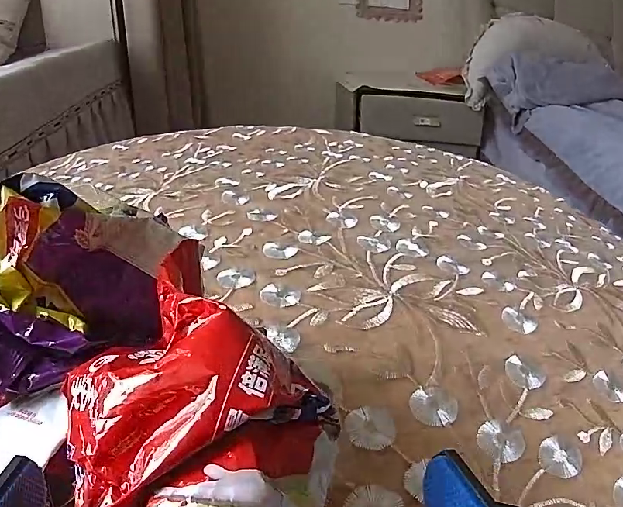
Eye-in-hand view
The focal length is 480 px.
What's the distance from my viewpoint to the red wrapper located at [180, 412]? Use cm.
9.5
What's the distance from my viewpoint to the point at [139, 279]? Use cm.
15.9
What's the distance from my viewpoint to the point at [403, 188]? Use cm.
44.9
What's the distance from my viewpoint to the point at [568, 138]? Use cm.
116.4
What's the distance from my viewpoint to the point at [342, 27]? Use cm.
173.4
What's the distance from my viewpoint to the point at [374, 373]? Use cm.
23.1
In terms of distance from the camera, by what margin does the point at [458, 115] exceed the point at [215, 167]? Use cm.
105.7
